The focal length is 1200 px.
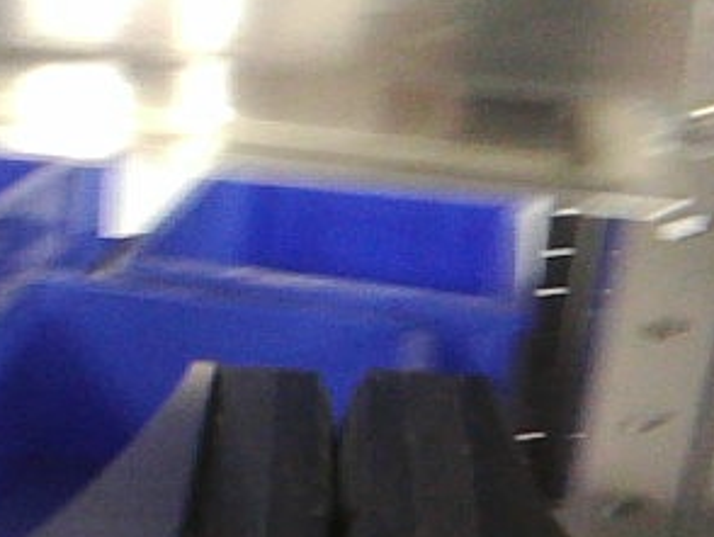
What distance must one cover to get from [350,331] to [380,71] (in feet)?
2.02

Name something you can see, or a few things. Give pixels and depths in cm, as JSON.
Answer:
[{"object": "blue bin", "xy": [49, 399], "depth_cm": 101.3}]

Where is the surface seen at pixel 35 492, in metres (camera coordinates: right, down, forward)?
(-0.272, 0.189, 1.021)

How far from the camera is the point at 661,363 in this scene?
539 millimetres

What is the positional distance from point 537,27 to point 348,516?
26.0 cm

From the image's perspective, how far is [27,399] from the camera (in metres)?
1.02

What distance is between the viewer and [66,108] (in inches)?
13.54

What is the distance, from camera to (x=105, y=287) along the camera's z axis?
0.96 meters

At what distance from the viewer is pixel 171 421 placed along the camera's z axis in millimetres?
103

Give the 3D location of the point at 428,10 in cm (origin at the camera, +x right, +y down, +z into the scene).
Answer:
(2.0, -7.2, 33.1)

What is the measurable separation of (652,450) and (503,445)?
1.568 feet

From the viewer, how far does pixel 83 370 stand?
100.0 cm

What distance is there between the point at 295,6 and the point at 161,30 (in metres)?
0.04

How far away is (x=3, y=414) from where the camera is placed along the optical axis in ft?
3.29

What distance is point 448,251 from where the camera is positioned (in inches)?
48.24
